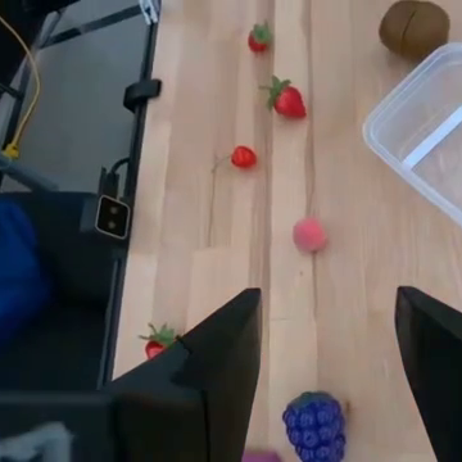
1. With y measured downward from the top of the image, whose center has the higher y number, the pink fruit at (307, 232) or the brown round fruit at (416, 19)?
the pink fruit
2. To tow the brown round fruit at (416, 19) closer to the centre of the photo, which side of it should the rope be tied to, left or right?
left
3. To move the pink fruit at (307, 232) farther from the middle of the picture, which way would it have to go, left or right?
right
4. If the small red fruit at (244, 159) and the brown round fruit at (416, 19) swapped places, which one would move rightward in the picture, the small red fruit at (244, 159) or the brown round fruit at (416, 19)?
the small red fruit
